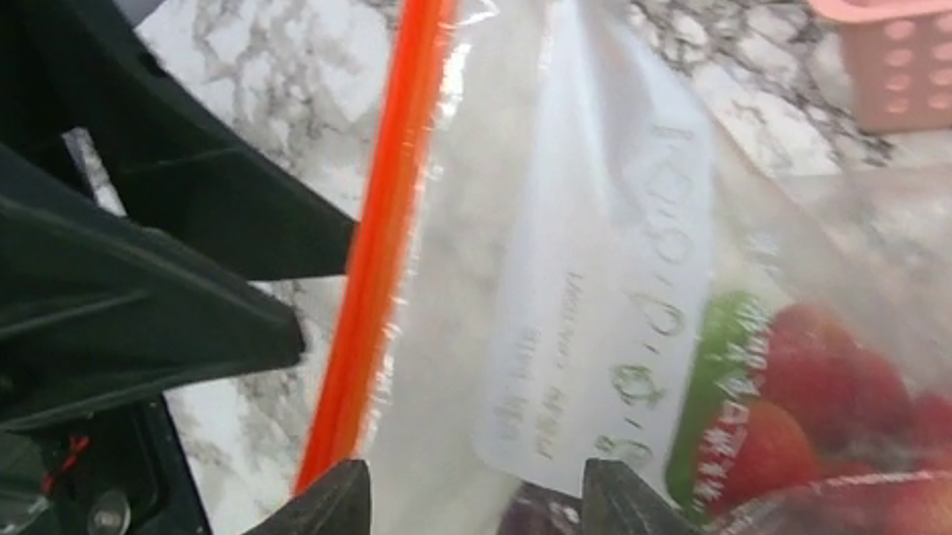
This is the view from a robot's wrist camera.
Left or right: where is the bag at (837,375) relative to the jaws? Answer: right
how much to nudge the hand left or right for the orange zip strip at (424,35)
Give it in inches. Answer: left 0.5 inches
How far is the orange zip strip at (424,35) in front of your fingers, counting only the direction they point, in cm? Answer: ~9.3 centimeters
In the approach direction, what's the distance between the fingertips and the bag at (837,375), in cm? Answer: ~4.4 centimeters
